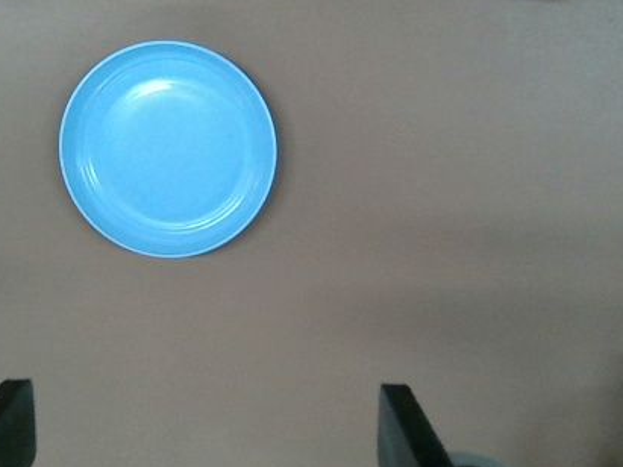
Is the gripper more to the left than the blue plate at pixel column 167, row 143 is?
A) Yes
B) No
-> B
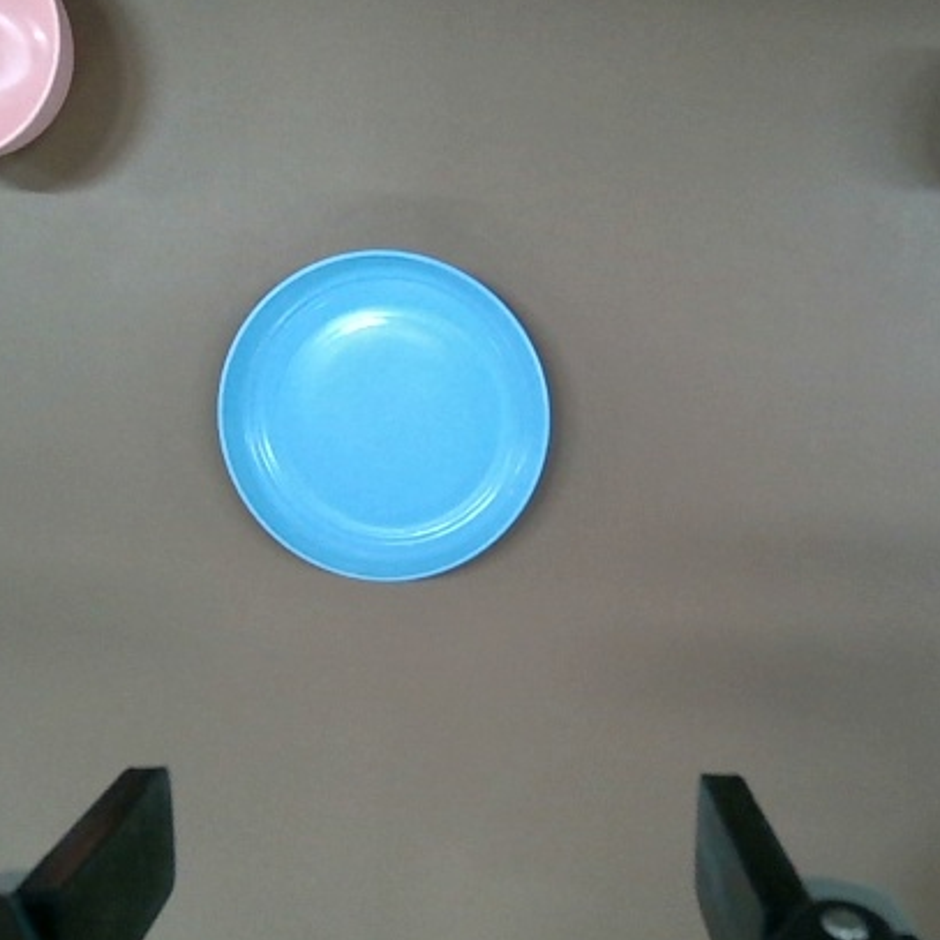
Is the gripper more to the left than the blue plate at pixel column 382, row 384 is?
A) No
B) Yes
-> A
